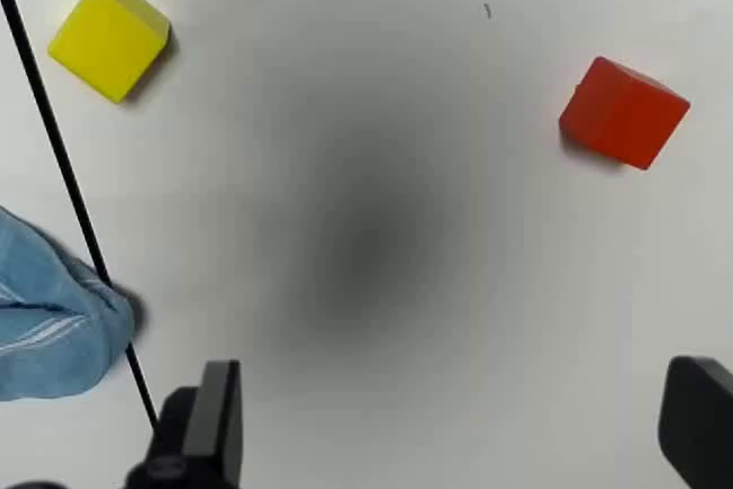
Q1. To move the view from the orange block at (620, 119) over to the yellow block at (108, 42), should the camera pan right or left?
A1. Left.

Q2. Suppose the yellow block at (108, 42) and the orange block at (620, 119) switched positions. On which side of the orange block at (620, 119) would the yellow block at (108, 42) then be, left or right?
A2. Right.

